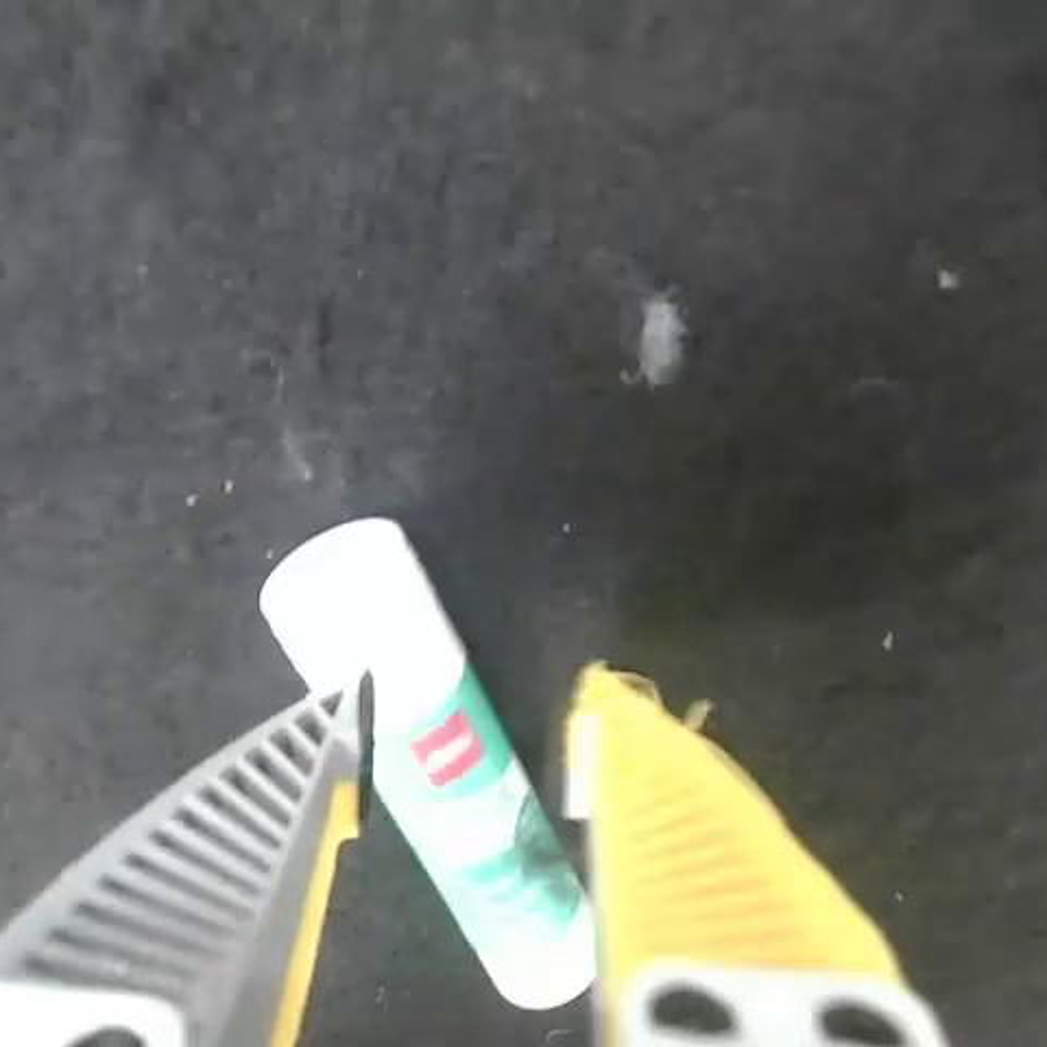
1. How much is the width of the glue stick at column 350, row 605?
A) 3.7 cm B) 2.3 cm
B) 2.3 cm
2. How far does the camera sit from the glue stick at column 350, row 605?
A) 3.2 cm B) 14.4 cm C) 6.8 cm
B) 14.4 cm
